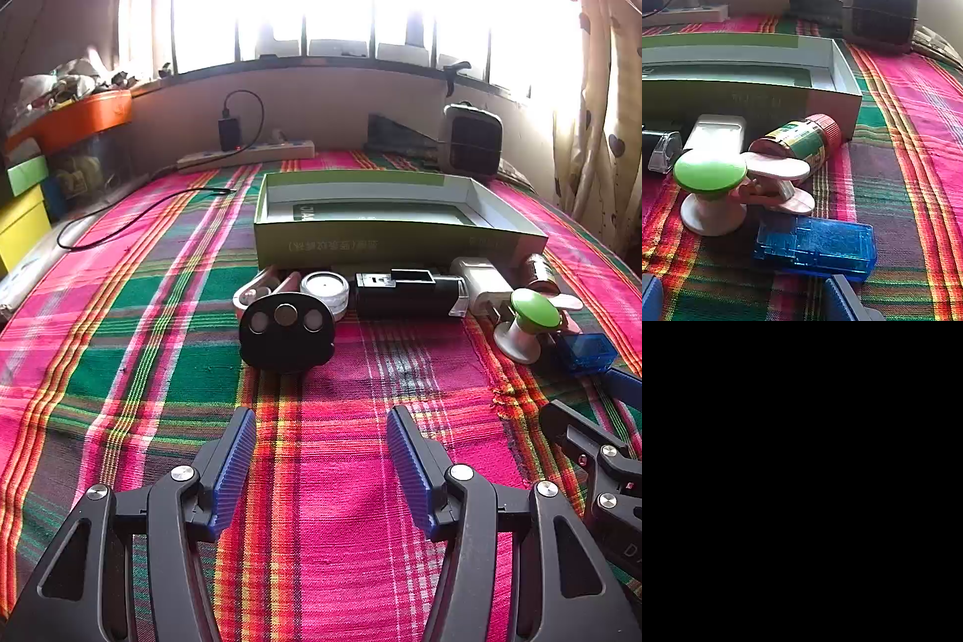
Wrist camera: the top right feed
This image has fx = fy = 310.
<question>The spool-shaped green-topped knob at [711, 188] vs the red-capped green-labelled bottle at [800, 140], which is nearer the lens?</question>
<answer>the spool-shaped green-topped knob</answer>
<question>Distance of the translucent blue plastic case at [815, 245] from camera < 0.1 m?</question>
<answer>no</answer>
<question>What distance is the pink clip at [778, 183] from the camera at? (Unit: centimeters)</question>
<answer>14.0 cm</answer>
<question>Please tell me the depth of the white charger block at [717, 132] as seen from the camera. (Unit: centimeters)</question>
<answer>17.6 cm</answer>
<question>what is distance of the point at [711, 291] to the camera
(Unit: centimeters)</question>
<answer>11.4 cm</answer>
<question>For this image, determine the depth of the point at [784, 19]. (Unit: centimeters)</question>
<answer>58.4 cm</answer>
